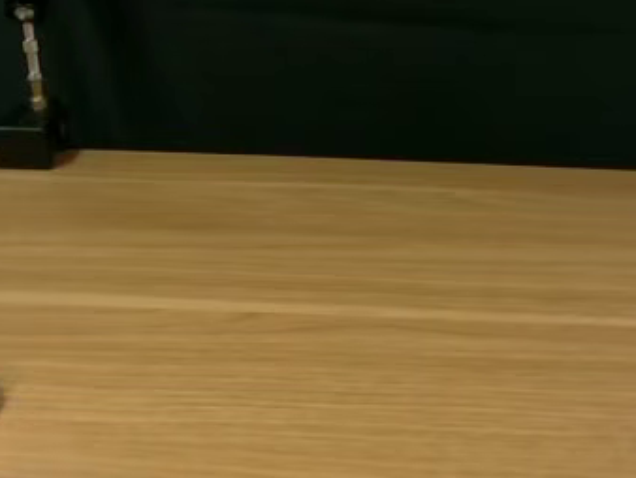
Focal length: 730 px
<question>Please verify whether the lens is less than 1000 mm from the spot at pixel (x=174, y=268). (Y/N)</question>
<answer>Y</answer>
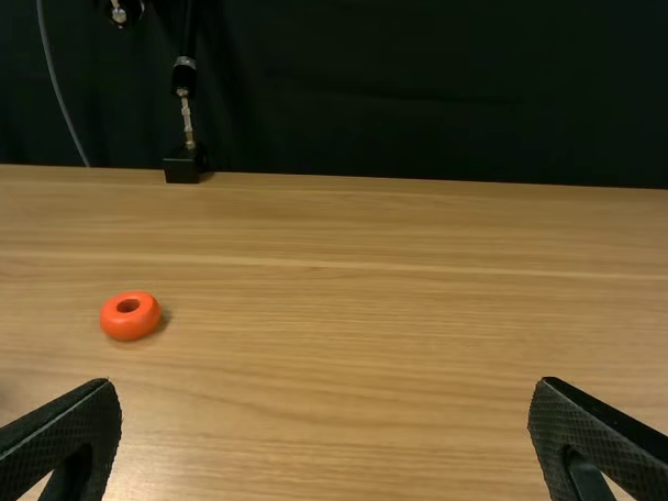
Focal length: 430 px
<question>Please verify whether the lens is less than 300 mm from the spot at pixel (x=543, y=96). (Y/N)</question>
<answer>N</answer>
